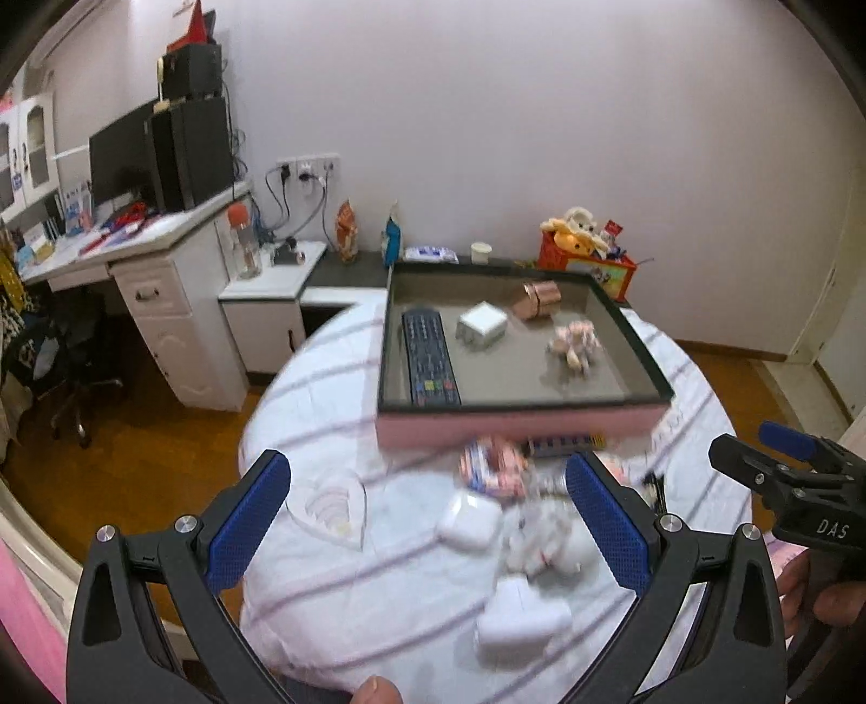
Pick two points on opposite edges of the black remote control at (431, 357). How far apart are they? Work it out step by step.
Physical span: about 4.2 cm
Opposite edges: (408, 362), (448, 354)
Apparent span = sqrt((448 - 408)^2 + (362 - 354)^2) = 41 px
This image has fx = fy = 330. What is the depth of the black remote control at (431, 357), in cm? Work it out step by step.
Distance from the camera = focal length * physical span / apparent span = 330 * 4.2 / 41 = 33.8 cm
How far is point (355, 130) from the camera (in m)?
0.955
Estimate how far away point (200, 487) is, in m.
0.899
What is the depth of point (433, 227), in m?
1.207
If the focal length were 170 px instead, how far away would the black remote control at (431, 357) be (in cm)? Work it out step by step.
Distance from the camera = focal length * physical span / apparent span = 170 * 4.2 / 41 = 17.4 cm
